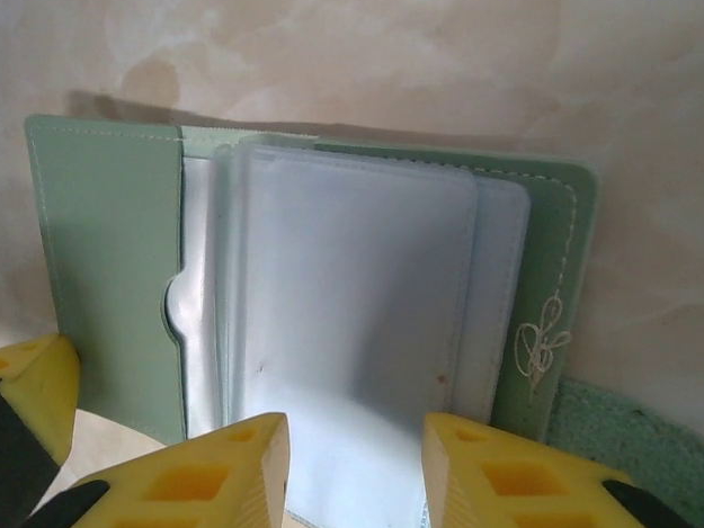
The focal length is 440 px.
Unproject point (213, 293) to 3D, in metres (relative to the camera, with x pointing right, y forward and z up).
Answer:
(-0.039, 0.125, -0.008)

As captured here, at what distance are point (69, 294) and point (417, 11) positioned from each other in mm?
138

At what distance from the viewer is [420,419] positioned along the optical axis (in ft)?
0.326

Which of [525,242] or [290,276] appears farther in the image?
[290,276]

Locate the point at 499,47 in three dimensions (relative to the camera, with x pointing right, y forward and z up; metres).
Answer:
(0.027, 0.082, 0.040)

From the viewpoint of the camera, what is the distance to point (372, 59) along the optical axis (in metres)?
0.095

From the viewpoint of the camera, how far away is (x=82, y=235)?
13.9 cm

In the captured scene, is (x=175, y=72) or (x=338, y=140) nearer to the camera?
(x=338, y=140)

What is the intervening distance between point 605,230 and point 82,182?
14.0 centimetres

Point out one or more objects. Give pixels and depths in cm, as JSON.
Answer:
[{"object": "card holder", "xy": [105, 251], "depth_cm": 13.7}]

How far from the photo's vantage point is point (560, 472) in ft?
0.216

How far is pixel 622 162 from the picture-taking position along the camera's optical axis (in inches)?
2.98

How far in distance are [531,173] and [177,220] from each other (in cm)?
9.2

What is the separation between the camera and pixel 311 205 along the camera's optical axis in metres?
0.102

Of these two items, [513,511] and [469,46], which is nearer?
[513,511]

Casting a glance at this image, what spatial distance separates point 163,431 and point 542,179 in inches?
5.50

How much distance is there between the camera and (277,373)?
0.117 metres

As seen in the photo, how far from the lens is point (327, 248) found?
4.01 inches
